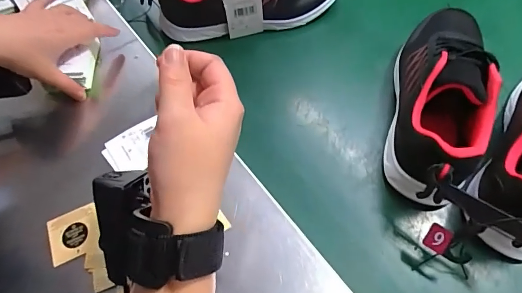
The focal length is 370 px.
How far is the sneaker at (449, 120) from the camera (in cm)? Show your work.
Edge pixels: (459, 8), (426, 208)
True span across the view ≈ 22.4 cm
Span in pixels = √((459 − 426)² + (208 − 8)²) = 203 px
Distance from the camera = focal length × true span ÷ span in pixels = 370 × 22.4 ÷ 203 = 40.8 cm
